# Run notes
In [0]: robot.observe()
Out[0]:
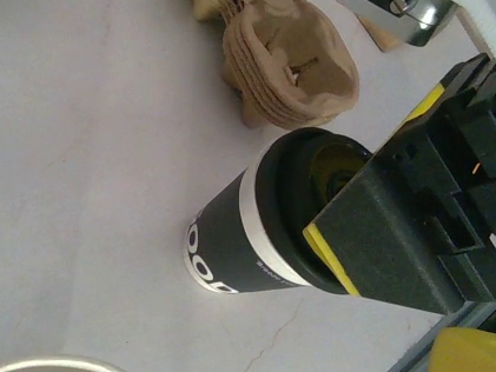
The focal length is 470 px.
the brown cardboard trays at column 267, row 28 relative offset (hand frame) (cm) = 5.8 to the right, 2.0 up, 32.3 forward
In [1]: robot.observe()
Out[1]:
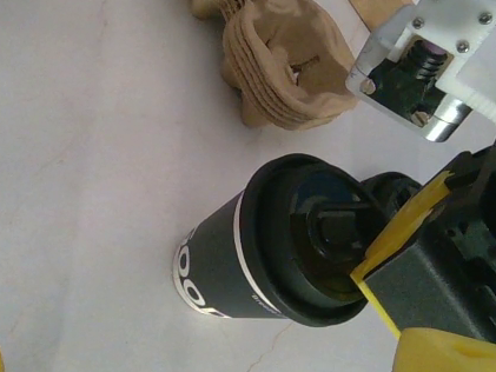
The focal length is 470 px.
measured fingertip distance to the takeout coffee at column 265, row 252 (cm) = 12.7
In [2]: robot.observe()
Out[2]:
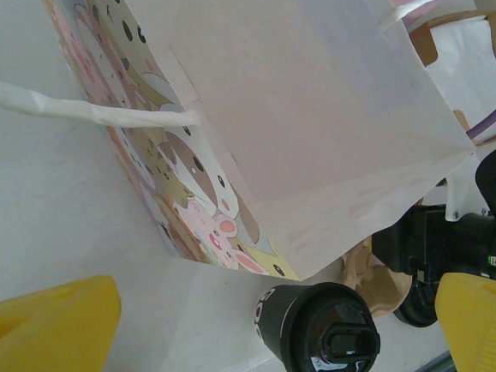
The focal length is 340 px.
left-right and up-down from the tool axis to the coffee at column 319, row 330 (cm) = 3.5 to the right, 15.9 down
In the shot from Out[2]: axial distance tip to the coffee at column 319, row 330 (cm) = 11.3
